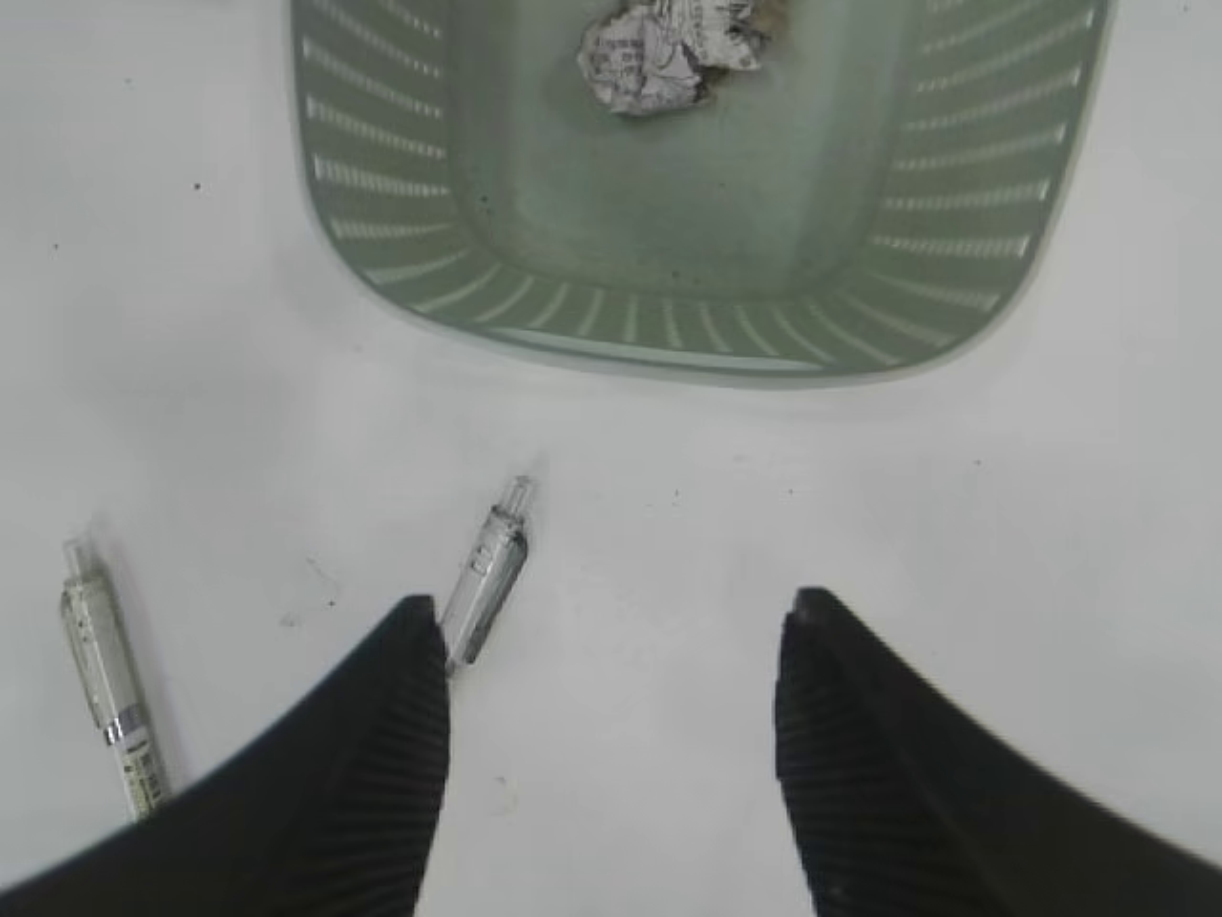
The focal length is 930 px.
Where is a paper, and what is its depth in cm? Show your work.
Pixel: (646, 58)
Edges: (582, 70), (762, 34)
Size in the image = √((762 - 582)² + (70 - 34)²) = 184 px
Physical size ≈ 4.7 cm
Depth = focal length · physical size / size in the image = 930 · 4.7 / 184 = 23.8 cm
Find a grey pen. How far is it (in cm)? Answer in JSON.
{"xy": [86, 606], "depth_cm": 28.1}
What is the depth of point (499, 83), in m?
0.261
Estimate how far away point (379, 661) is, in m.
0.097
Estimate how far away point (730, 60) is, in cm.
24.5
